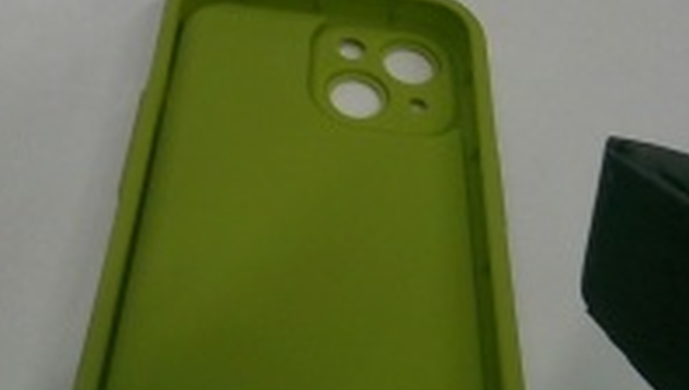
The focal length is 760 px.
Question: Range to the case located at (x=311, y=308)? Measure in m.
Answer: The depth is 0.150 m.

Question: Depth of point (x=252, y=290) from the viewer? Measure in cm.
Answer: I'd estimate 14.9 cm.

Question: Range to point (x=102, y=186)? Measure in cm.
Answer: It's roughly 15.5 cm from the lens.

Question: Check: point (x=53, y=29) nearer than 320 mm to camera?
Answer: yep

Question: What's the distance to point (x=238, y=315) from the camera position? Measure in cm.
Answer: 14.6 cm, roughly.

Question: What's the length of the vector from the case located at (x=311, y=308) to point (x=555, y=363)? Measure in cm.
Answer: Approximately 4.7 cm.

